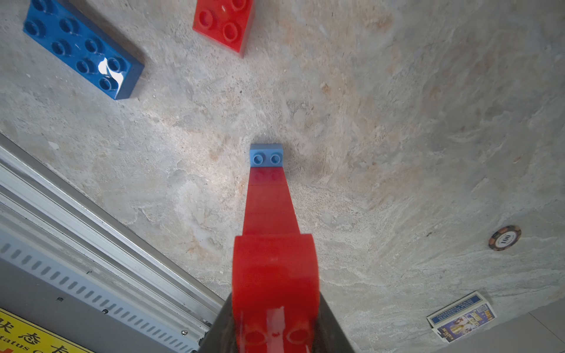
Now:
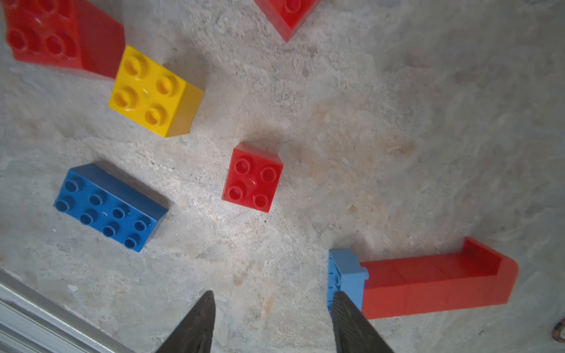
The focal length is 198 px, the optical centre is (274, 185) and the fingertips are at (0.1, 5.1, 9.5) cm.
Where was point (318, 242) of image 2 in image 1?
[291, 123]
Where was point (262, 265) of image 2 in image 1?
[237, 141]
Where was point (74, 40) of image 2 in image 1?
out of view
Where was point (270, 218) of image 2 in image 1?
[246, 89]
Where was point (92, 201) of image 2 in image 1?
[62, 27]
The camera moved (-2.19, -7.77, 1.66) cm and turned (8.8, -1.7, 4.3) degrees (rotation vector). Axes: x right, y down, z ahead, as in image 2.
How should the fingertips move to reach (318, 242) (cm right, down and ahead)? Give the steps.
Same point in image 1: (291, 123)
Lens distortion: small, but non-square pixels can throw off triangulation
Depth ≈ 18.4 cm
Right of the camera ≈ 4.1 cm
Down from the camera ≈ 5.0 cm
Offset = (right, down, depth) - fingertips = (4.1, 5.0, 18.4) - (0.1, 5.1, 9.5) = (4.0, -0.1, 8.9) cm
Between the fingers? no
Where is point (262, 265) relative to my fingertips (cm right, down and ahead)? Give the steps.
Same point in image 1: (237, 141)
Lens distortion: small, but non-square pixels can throw off triangulation
Depth ≈ 18.6 cm
Right of the camera ≈ -1.1 cm
Down from the camera ≈ 7.0 cm
Offset = (right, down, depth) - fingertips = (-1.1, 7.0, 18.6) - (0.1, 5.1, 9.5) = (-1.2, 1.9, 9.1) cm
Between the fingers? no
